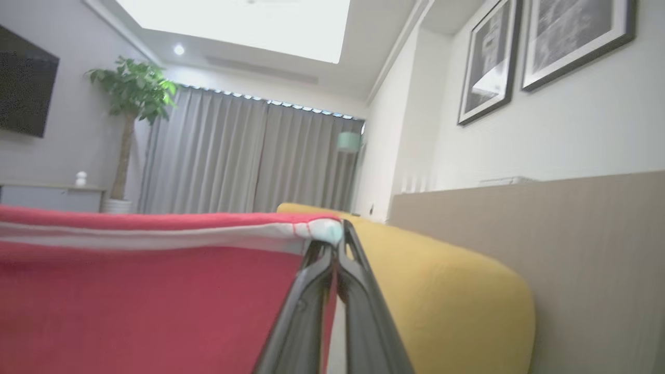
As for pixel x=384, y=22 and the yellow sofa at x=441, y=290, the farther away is pixel x=384, y=22.
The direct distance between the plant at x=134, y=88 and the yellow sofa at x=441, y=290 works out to 3.5 meters.
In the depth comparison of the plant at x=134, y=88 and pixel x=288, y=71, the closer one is the plant at x=134, y=88.
